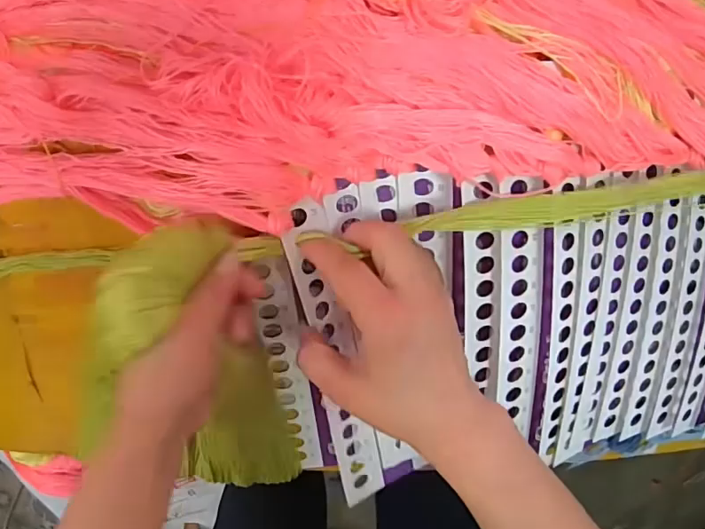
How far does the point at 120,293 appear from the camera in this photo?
24.7cm

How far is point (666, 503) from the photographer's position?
4.286 ft

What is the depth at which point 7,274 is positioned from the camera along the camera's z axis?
30.6 centimetres

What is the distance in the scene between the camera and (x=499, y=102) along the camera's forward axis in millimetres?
244

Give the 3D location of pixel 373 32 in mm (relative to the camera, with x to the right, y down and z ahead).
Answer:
(13, -110, 243)

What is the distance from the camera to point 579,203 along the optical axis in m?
0.271

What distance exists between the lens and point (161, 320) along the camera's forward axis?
245mm

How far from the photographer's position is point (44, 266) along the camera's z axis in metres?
0.304

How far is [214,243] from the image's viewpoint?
267 mm

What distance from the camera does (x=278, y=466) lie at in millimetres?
362

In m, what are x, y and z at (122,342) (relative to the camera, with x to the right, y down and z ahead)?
(-0.109, 0.036, 0.241)
